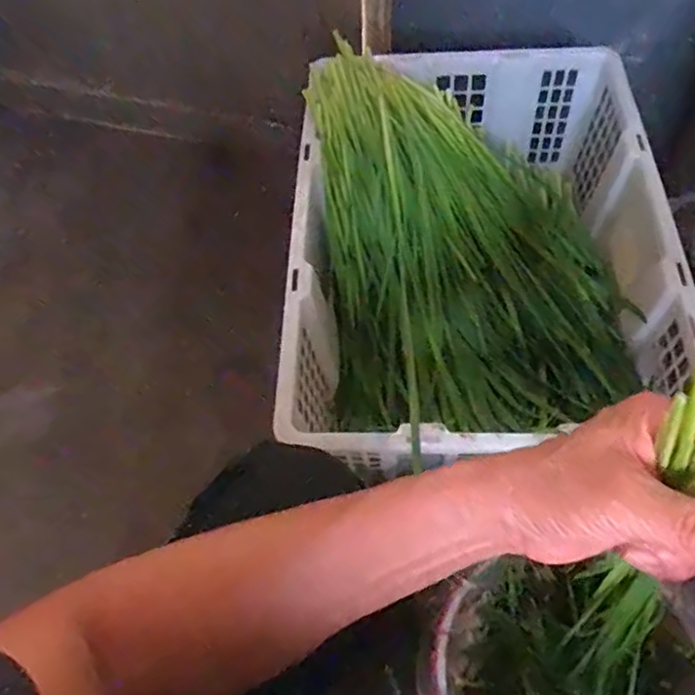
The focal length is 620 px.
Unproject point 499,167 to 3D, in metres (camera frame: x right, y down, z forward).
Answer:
(0.163, -0.193, 0.648)

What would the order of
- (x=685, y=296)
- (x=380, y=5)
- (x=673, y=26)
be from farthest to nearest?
(x=380, y=5)
(x=673, y=26)
(x=685, y=296)

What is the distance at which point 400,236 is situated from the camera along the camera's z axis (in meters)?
0.576

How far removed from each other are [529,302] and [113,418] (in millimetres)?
704

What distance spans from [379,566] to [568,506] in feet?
0.334

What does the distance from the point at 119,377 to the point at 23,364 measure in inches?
5.76

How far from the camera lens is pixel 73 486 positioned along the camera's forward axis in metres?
0.986

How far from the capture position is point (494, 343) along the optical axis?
0.584 meters

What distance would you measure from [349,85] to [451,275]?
21.8 cm

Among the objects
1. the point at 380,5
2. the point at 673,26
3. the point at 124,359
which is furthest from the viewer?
the point at 124,359

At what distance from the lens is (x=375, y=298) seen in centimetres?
58.9

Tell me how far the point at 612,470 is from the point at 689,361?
0.944 ft

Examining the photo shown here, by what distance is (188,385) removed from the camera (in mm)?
1052

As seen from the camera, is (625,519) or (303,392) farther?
(303,392)

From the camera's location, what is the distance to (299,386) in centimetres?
50.1

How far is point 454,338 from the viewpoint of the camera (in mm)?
576

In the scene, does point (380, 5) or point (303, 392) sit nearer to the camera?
point (303, 392)

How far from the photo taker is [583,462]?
26.0 cm

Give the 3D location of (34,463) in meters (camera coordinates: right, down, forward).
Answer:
(-0.475, 0.176, 0.966)

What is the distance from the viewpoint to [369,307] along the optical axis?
1.957 feet

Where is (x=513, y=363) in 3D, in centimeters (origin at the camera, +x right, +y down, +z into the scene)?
(15.8, 1.5, 58.1)

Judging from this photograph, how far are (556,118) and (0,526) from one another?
97.0cm

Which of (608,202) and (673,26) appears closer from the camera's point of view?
(608,202)
